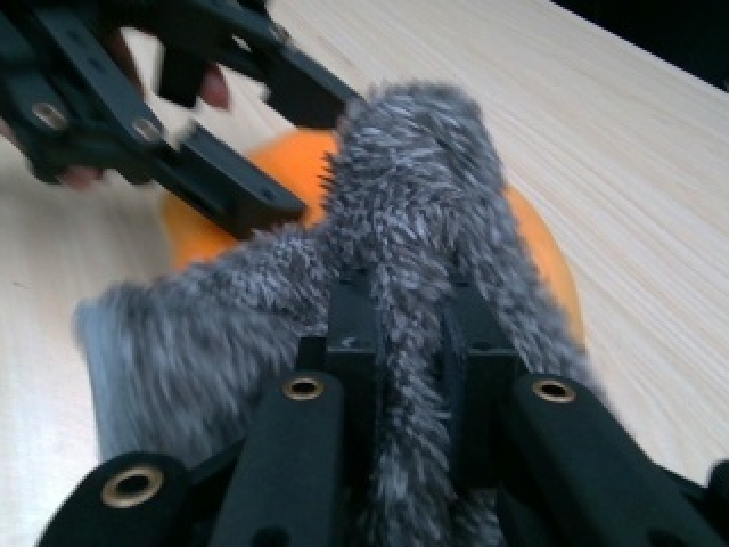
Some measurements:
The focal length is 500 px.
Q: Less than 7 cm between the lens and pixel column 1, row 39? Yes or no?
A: no
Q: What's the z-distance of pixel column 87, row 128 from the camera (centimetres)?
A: approx. 12.9 cm
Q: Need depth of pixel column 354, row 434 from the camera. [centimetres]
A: approx. 7.5 cm
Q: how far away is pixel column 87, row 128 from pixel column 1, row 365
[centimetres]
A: approx. 11.8 cm
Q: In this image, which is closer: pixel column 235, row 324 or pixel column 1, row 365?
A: pixel column 235, row 324
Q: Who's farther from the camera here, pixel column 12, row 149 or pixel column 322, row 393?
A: pixel column 12, row 149
